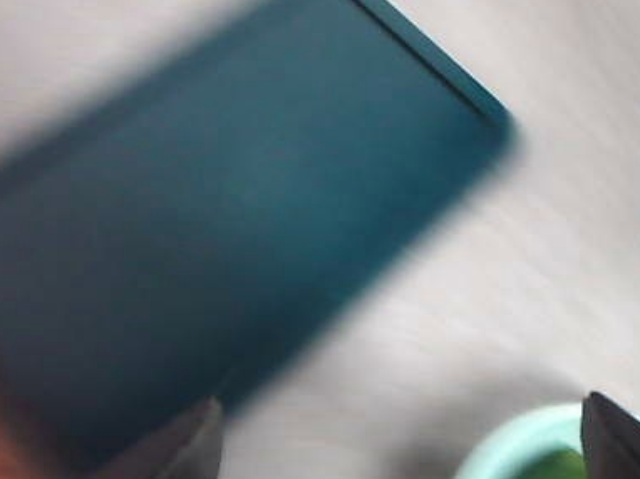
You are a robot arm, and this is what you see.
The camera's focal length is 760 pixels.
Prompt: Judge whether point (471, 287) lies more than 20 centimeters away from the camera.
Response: Yes

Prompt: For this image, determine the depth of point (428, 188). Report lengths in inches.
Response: 15.1 inches

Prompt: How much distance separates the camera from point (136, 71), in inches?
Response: 15.9 inches

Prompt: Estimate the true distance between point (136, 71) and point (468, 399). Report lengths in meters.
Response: 0.235 meters

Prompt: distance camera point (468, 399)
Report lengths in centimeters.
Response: 34.4 centimeters

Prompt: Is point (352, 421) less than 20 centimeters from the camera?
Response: No

